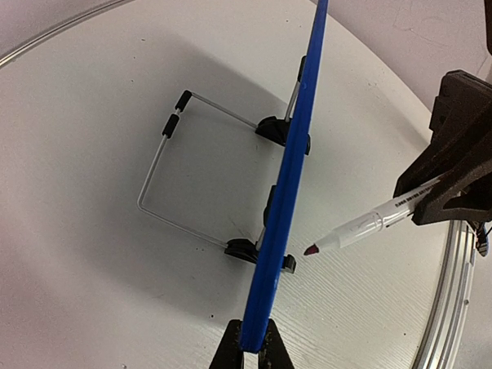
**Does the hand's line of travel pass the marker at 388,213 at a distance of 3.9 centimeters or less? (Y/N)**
N

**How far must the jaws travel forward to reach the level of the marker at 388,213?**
~3.0 centimeters

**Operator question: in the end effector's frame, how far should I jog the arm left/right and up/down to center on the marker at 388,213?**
right: 5.6 centimeters, then up: 3.1 centimeters

